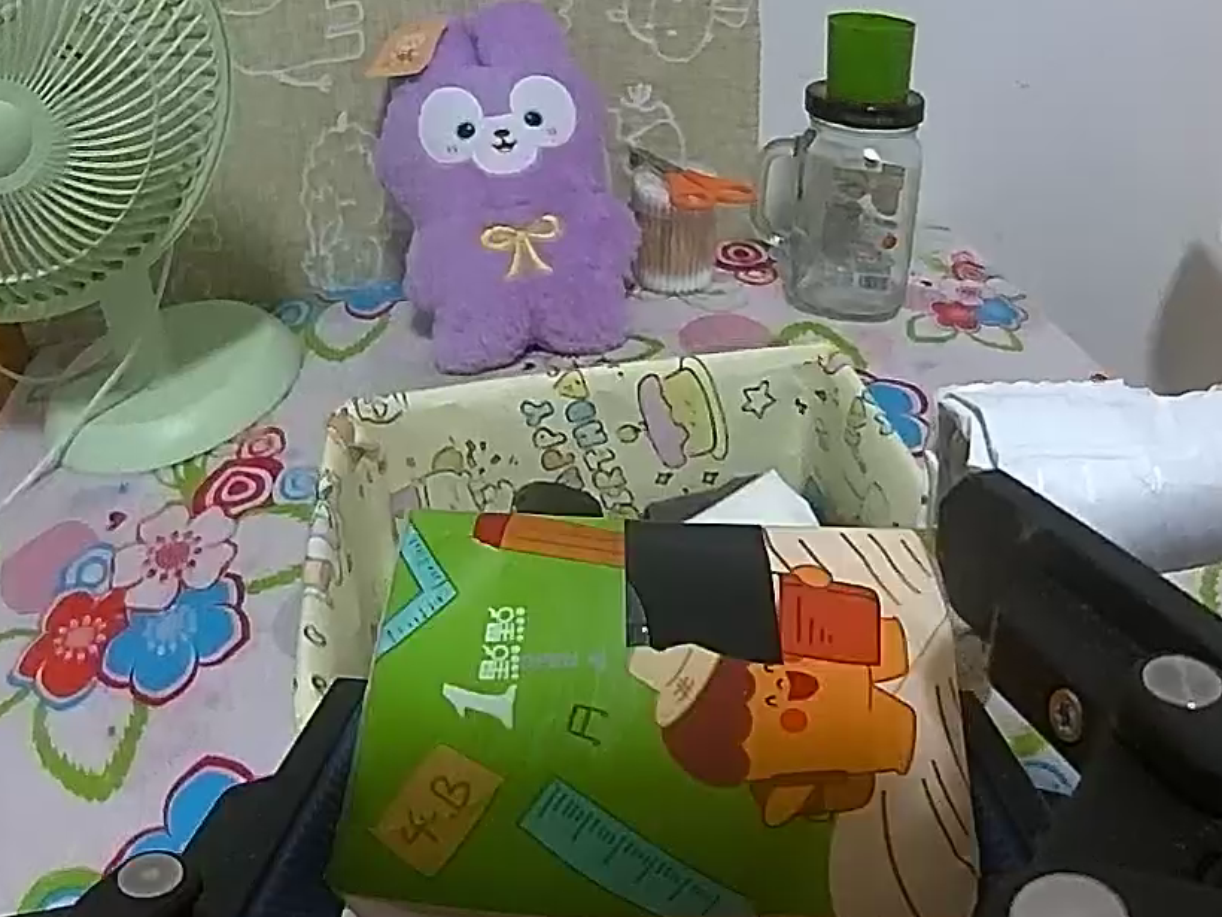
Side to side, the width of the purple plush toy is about 119mm.
